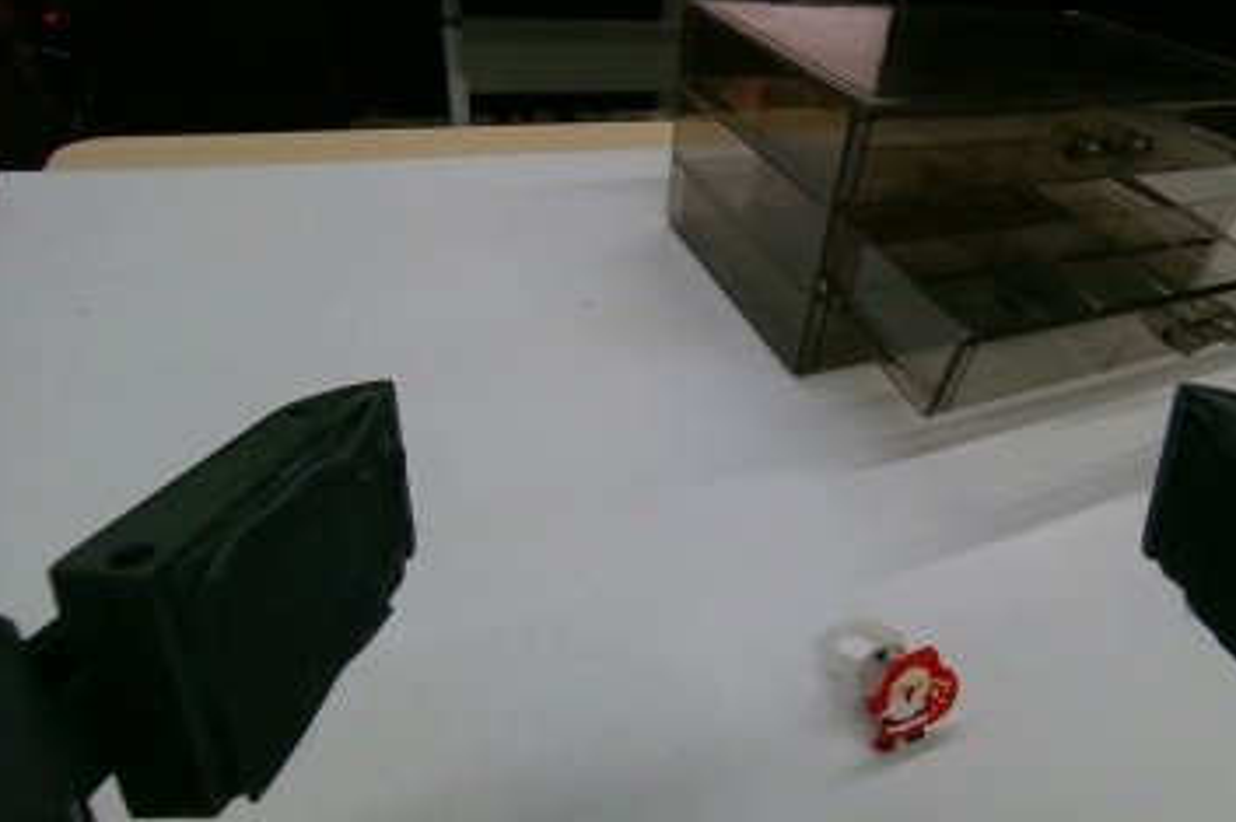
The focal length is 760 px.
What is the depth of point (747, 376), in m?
0.293
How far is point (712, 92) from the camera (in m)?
0.316
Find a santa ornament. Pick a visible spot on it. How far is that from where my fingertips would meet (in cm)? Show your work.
Where the fingertips would meet: pixel (796, 416), depth ≈ 11.2 cm
Santa ornament: pixel (905, 683), depth ≈ 17.6 cm
Ahead = object depth - fingertip depth = 17.6 - 11.2 = 6.4 cm
Right of the fingertips ≈ 3.1 cm
Down from the fingertips ≈ 6.3 cm
Straight-line distance = √(ahead² + right² + down²) = √(6.4² + 3.1² + 6.3²) = 9.5 cm
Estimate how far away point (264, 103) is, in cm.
155.6
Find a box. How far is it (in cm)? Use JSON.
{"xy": [971, 211], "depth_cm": 28.0}
